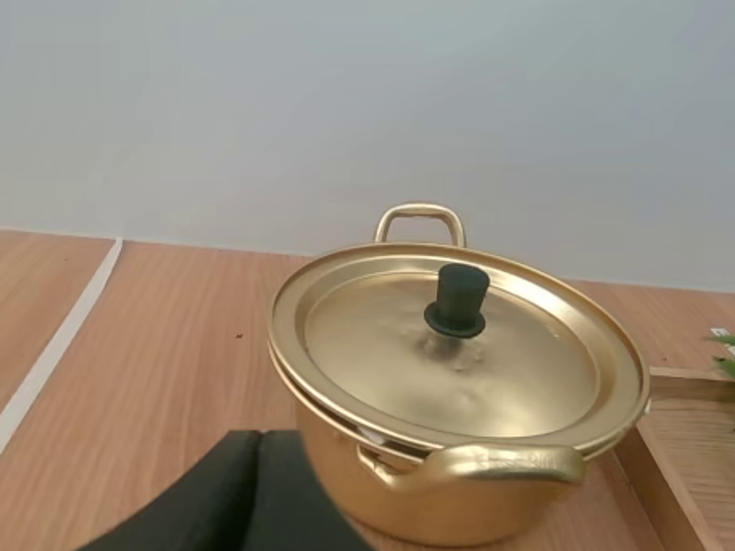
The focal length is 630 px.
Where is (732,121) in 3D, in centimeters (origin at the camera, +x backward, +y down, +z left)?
(-46.1, -10.9, -25.9)

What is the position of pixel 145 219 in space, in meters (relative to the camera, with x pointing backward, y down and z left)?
(-0.481, -0.043, 0.173)

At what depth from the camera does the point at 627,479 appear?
32.3 centimetres

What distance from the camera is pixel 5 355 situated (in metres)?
0.35

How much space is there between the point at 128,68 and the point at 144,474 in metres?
0.28

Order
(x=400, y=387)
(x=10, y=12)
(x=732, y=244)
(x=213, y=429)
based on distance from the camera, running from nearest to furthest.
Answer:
(x=400, y=387)
(x=213, y=429)
(x=10, y=12)
(x=732, y=244)

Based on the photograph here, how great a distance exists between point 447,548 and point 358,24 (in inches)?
12.70

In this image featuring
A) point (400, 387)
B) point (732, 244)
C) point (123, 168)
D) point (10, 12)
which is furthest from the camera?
point (732, 244)

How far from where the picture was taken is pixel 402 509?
24.9cm

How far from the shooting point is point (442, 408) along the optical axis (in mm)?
241

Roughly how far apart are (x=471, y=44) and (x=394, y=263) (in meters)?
0.18

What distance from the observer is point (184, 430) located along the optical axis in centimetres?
31.3

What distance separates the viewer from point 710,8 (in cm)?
42.2

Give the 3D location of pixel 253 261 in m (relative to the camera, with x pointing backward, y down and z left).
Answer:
(-0.479, -0.010, 0.088)

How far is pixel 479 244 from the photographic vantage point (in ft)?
1.65

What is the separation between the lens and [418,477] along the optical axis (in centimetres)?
21.9

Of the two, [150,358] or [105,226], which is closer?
[150,358]

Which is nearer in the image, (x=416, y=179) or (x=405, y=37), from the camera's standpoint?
(x=405, y=37)

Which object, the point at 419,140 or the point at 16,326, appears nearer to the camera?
the point at 16,326

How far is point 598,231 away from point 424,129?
163mm

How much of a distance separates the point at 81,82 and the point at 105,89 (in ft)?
0.06

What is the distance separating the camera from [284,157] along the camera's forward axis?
1.512ft

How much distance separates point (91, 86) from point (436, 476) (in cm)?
36.7
